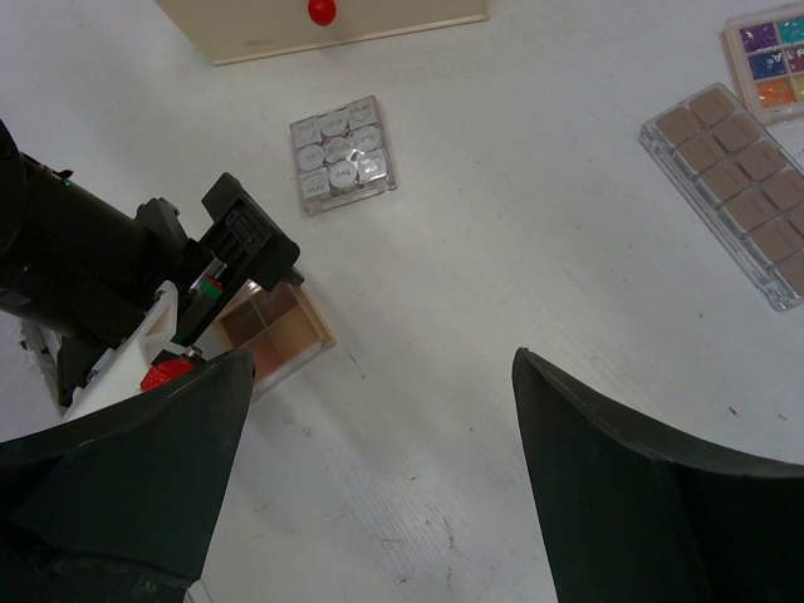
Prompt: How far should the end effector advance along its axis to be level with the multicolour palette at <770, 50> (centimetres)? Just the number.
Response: 22

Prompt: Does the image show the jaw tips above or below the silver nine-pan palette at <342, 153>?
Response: Below.

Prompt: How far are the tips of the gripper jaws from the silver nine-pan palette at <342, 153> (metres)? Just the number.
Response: 0.23

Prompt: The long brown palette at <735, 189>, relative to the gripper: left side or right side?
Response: right

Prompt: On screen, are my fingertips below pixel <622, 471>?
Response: Nope.

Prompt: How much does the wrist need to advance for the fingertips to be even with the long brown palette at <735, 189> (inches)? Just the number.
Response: 5

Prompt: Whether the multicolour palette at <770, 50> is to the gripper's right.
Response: Yep.

